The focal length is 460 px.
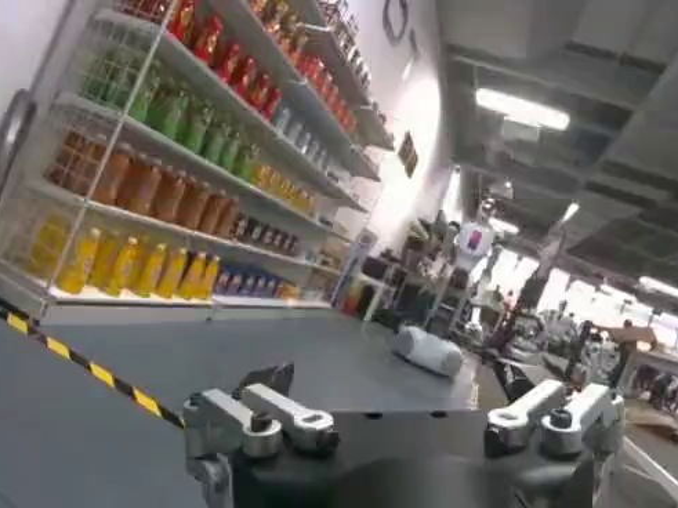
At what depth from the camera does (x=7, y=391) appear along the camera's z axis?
115.3 cm

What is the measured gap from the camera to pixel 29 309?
1655 mm

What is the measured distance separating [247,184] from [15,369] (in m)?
1.368

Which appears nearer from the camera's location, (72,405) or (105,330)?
(72,405)

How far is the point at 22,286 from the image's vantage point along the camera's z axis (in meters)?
1.680

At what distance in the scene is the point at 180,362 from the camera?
6.036 ft

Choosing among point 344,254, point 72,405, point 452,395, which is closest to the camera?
point 72,405

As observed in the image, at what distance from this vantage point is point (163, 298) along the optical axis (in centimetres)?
224.1

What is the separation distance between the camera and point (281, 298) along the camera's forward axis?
12.476ft

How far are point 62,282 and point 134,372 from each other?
0.461 m

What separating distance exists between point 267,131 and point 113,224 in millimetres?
915

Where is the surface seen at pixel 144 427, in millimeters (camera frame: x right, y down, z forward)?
(-509, 455, 1231)

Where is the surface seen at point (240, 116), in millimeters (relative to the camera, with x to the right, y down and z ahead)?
(-475, -671, 2295)

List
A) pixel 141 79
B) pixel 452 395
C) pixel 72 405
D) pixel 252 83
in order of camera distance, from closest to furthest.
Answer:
1. pixel 72 405
2. pixel 141 79
3. pixel 252 83
4. pixel 452 395

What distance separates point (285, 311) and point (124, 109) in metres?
2.453

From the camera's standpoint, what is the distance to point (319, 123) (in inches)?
120.06

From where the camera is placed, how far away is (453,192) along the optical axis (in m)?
8.215

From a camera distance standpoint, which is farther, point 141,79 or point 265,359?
point 265,359

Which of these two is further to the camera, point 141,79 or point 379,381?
point 379,381

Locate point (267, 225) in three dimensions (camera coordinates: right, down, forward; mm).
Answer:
(-492, -195, 3238)

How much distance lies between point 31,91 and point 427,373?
3316 millimetres

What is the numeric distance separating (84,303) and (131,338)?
22.0cm

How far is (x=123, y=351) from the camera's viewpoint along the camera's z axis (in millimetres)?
1710
